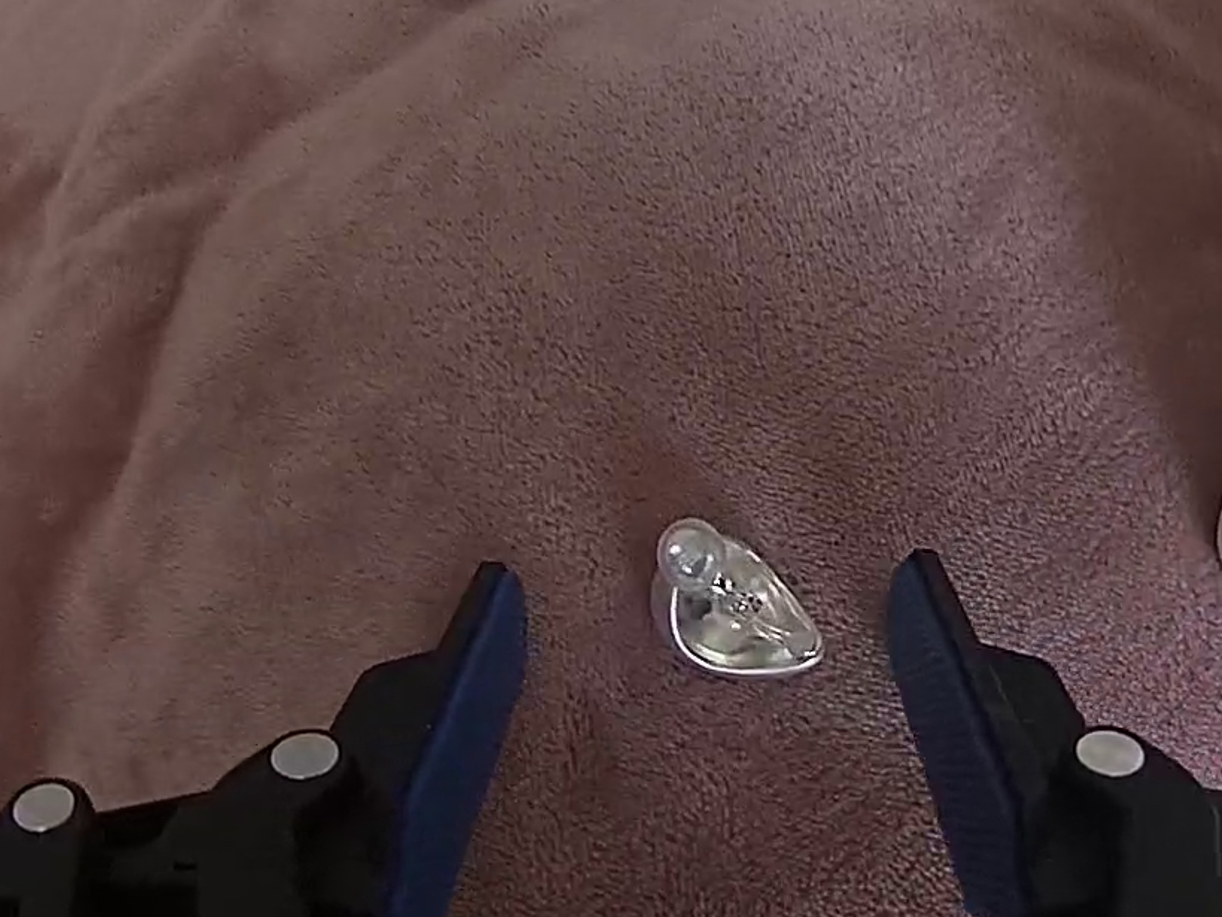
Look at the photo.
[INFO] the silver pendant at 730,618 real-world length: 1 in
